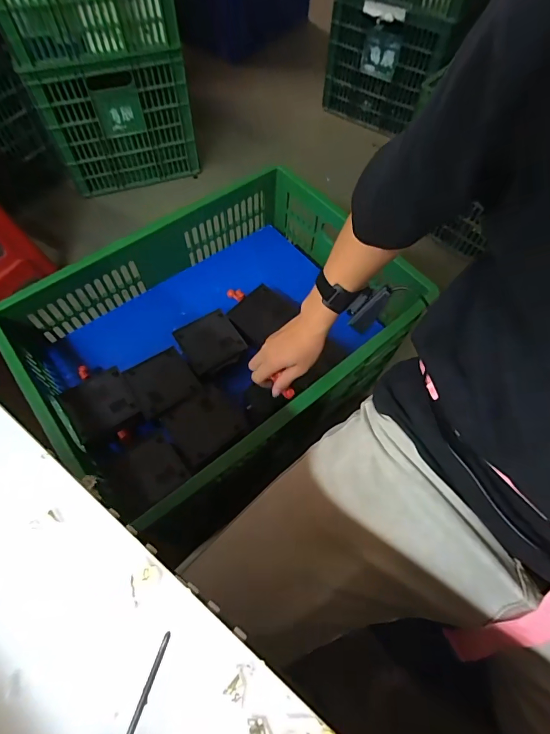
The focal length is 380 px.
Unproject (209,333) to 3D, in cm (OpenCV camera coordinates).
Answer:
(-12.4, -6.4, 72.7)

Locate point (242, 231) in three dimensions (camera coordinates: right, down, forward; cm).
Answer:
(-7.7, -32.3, 89.8)

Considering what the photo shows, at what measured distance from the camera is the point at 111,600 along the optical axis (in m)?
0.200

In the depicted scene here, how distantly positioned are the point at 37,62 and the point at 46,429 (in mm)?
1008

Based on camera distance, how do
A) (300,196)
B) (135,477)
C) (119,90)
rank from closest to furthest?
(135,477), (300,196), (119,90)

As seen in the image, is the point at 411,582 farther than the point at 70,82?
No

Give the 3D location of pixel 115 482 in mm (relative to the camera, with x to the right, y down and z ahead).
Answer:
(-237, 171, 572)

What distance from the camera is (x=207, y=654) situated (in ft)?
0.634

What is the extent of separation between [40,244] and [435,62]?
4.642 feet

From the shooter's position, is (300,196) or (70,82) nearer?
(300,196)

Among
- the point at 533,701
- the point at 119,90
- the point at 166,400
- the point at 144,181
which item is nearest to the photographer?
the point at 533,701

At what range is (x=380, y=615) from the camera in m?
0.389

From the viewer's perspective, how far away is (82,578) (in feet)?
0.669

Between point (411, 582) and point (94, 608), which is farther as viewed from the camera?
point (411, 582)

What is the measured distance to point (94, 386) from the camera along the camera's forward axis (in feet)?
2.199

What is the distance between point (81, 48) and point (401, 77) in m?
1.075

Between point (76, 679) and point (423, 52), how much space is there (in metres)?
1.778

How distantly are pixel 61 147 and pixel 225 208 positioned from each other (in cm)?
77.2

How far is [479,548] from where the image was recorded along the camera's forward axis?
34.4cm

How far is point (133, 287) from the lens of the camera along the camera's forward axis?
2.653ft

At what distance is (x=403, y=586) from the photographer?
1.233 ft

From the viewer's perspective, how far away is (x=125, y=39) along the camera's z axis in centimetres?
101.2

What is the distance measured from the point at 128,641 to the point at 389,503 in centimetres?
26.2
